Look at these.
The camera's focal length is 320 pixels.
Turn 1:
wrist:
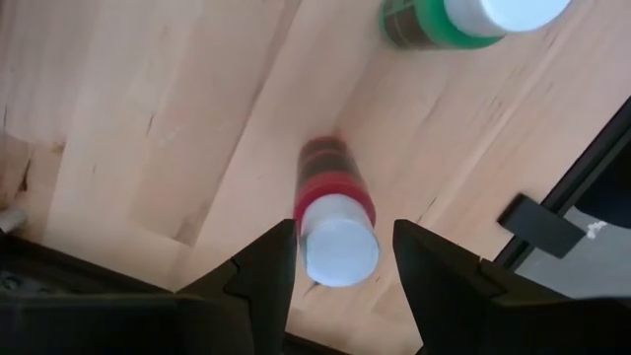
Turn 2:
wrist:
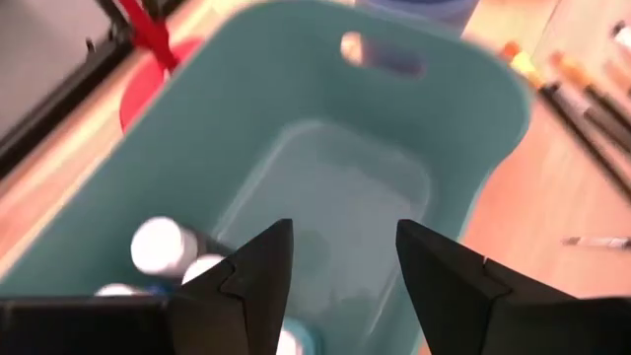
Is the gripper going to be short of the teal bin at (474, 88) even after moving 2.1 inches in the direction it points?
yes

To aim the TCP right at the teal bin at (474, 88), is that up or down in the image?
up

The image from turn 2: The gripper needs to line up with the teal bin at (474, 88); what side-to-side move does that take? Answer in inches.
right: 3.2 inches

